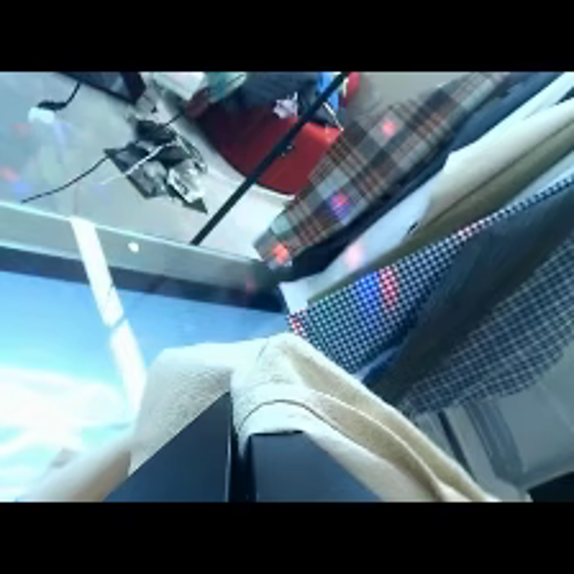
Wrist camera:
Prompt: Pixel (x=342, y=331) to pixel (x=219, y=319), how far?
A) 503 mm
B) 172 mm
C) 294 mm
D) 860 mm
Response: B

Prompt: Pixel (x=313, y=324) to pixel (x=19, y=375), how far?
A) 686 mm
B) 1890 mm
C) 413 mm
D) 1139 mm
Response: C

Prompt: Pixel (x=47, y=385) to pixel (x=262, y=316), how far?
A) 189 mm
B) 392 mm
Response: B

